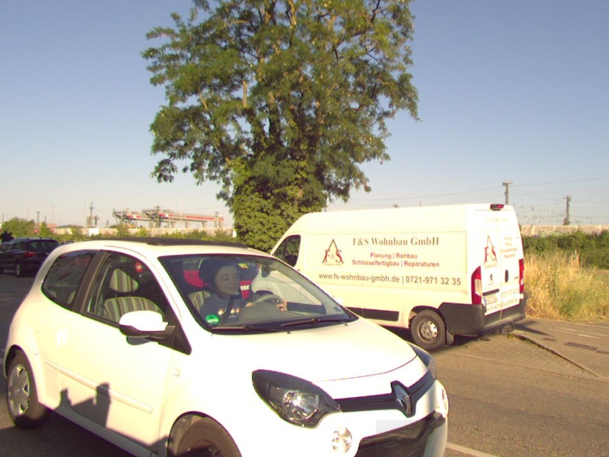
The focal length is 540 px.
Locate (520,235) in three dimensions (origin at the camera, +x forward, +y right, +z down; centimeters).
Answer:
(990, 401, 13)

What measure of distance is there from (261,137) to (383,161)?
5.01 metres

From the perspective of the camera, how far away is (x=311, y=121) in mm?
22068

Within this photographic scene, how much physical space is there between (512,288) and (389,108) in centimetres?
1712

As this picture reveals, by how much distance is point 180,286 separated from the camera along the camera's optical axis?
17.6ft

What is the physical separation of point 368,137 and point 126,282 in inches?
650

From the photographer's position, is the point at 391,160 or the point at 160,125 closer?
the point at 160,125

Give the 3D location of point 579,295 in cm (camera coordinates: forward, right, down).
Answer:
(1281, 662, 155)

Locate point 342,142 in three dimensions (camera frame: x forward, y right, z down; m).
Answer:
(21.36, 1.54, -3.33)

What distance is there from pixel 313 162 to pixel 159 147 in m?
6.41

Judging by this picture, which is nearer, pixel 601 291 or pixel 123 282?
pixel 123 282

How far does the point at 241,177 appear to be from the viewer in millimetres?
21610

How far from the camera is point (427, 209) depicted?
9.25 metres

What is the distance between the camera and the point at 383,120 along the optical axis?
2497 cm

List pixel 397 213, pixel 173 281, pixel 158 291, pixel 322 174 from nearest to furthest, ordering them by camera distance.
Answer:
1. pixel 158 291
2. pixel 173 281
3. pixel 397 213
4. pixel 322 174

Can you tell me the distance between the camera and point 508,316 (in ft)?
31.2

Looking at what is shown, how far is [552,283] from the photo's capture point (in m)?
13.5

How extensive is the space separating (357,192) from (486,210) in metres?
13.3

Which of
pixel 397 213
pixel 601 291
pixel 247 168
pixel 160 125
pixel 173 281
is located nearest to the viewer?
pixel 173 281

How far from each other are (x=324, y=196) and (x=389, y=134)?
15.4 feet

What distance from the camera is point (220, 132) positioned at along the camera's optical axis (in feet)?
64.5

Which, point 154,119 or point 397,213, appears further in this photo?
point 154,119

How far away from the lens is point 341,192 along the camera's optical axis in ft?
76.6
